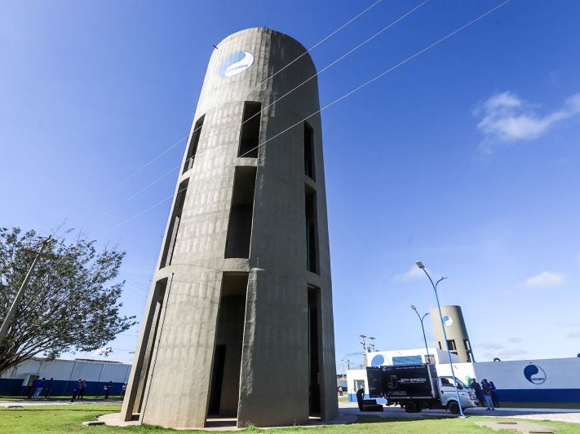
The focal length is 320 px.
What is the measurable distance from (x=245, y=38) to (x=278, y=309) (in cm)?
2119

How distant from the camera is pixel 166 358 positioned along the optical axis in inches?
602

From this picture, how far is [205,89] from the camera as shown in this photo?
1011 inches

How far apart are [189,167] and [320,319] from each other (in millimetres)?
13832

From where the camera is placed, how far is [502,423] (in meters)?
14.2

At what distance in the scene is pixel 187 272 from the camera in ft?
56.2

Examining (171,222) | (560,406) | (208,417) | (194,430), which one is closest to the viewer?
(194,430)

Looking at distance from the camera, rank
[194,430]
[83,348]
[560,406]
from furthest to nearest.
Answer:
[83,348]
[560,406]
[194,430]

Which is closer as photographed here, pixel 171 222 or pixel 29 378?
pixel 171 222

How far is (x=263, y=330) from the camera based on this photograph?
1547 centimetres

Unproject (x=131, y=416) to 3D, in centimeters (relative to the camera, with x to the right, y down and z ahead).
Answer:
(-799, 1009, 1640)

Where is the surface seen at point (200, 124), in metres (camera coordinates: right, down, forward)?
(-6.79, -6.99, 24.46)

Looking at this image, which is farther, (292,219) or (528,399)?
(528,399)

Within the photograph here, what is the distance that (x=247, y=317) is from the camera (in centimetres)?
1549

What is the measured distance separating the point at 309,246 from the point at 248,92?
38.3ft

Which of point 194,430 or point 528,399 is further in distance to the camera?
point 528,399

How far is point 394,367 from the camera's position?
22.6 m

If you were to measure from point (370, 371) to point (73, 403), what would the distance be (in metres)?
24.6

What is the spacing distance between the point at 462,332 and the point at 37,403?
166 ft

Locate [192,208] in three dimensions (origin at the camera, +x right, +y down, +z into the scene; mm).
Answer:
(-5867, -550, 19381)

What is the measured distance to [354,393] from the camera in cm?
4062

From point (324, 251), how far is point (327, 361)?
6.91 metres

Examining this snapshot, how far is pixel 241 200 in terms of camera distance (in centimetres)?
2348
